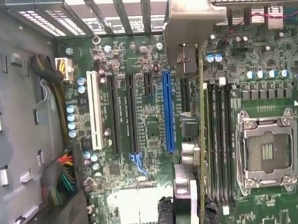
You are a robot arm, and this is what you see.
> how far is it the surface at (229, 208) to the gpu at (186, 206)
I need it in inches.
8.0
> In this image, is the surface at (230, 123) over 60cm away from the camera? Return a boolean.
false
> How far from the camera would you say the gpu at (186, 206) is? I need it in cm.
12.6
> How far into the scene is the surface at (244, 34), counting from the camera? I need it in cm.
30.5
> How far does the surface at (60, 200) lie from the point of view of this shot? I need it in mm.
253
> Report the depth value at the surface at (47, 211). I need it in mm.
235
